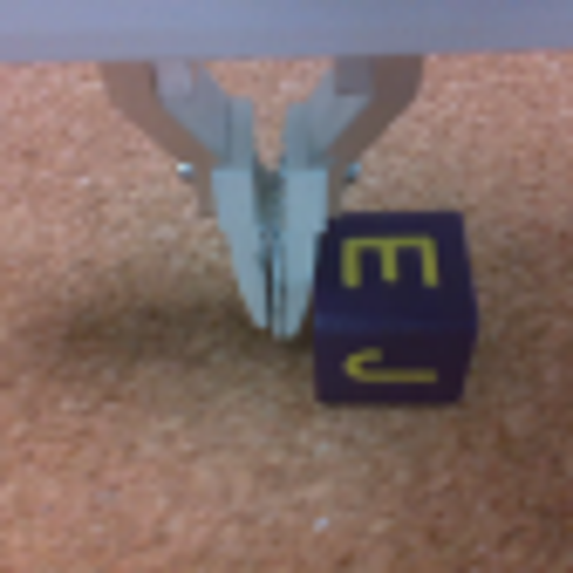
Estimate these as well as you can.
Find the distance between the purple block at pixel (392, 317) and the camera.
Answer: 157 mm
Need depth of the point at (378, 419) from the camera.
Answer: 176 mm
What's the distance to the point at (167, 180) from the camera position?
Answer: 230 mm
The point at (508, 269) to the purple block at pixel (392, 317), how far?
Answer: 60 mm
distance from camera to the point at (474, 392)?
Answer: 179 mm
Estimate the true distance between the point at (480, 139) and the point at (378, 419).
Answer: 107 mm
